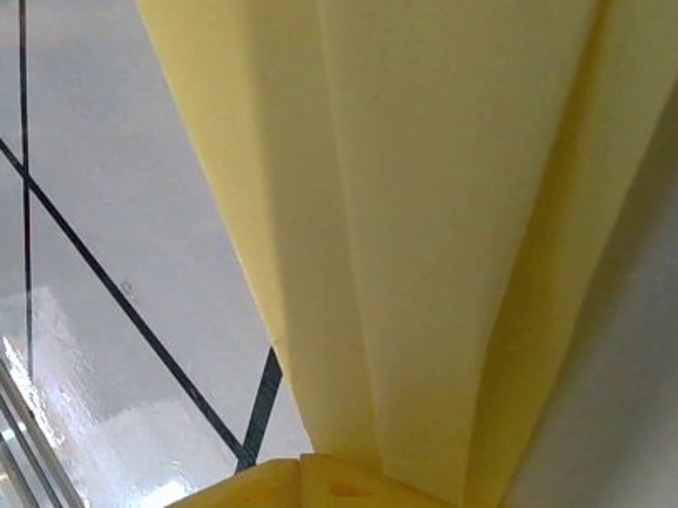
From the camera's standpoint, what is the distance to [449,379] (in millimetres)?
76

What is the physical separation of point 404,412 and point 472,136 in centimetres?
3.6

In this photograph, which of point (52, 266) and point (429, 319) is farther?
point (52, 266)

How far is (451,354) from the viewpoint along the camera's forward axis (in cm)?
7.5

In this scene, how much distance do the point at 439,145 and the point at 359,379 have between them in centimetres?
3.5

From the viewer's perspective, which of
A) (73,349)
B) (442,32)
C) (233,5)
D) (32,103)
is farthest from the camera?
(73,349)

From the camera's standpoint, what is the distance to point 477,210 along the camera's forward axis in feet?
0.221

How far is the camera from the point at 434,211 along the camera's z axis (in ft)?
0.233

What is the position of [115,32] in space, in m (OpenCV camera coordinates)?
(-0.039, -0.039, 0.112)

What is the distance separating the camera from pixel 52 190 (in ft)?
0.504

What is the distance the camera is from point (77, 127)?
13.4cm

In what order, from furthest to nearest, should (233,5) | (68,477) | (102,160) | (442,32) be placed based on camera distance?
(68,477) > (102,160) > (233,5) > (442,32)

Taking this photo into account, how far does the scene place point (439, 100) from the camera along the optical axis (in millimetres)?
67

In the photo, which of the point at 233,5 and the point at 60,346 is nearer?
the point at 233,5

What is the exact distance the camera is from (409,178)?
2.83 inches

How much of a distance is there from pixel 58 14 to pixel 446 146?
0.319 feet

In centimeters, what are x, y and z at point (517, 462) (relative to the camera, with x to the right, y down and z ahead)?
(1.9, 2.3, 7.3)

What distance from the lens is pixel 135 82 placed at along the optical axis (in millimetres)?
112

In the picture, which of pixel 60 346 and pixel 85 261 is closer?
pixel 85 261

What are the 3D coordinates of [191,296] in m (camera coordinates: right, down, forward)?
(-0.026, 0.008, 0.116)

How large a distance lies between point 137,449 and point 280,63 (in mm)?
110

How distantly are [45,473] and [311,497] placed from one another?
18.8 centimetres
